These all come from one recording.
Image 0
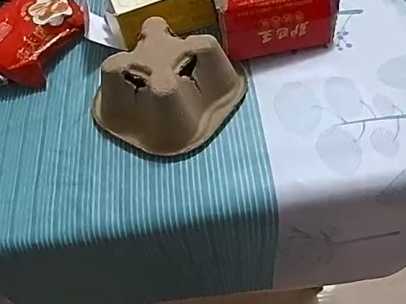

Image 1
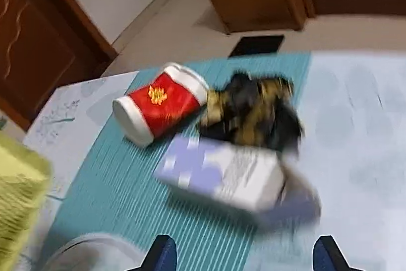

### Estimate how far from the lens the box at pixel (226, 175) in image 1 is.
20.2 centimetres

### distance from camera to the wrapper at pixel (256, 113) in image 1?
20.8 centimetres

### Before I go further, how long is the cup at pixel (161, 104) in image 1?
9.6 centimetres

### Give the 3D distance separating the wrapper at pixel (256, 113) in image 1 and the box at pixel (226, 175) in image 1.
4.7 centimetres

